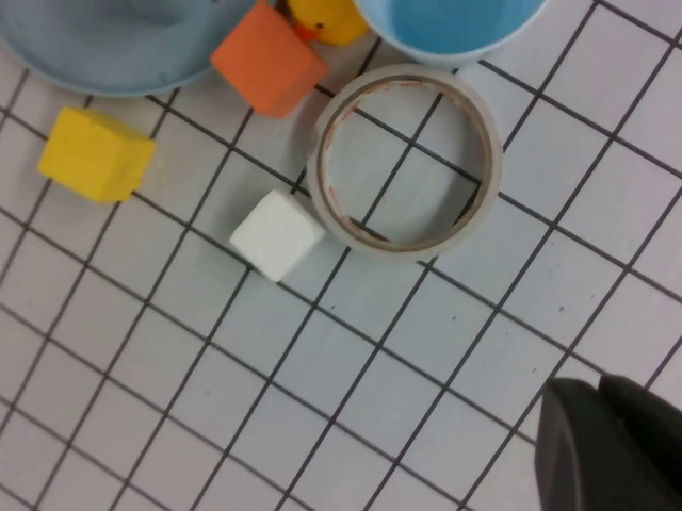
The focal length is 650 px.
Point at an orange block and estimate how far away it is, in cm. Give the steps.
Location: (269, 59)
Edges: (235, 29), (303, 97)
Apparent size = √((303 − 235)² + (97 − 29)²) = 96 px
Real size ≈ 4.5 cm
Distance from the camera = focal length × real size ÷ apparent size = 650 × 4.5 ÷ 96 = 30.5 cm
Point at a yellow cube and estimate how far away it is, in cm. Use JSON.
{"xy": [97, 154], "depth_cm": 32.0}
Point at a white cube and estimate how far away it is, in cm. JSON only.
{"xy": [278, 235], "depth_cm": 31.6}
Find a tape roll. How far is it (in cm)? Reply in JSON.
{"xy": [405, 160], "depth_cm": 32.7}
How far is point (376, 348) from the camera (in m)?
0.337
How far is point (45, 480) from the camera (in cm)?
37.6
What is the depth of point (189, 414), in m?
0.359
